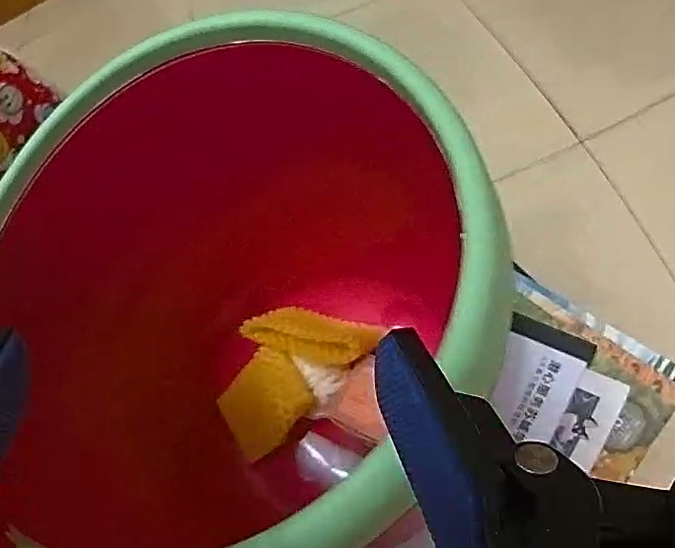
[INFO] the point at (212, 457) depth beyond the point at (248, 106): 9.3 centimeters
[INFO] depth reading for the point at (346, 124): 27.8 centimeters
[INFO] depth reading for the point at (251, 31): 25.0 centimeters
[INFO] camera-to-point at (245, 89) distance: 27.8 centimeters
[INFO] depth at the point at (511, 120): 87.9 centimeters
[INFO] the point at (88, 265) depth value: 31.9 centimeters
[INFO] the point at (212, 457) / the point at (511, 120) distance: 69.6 centimeters
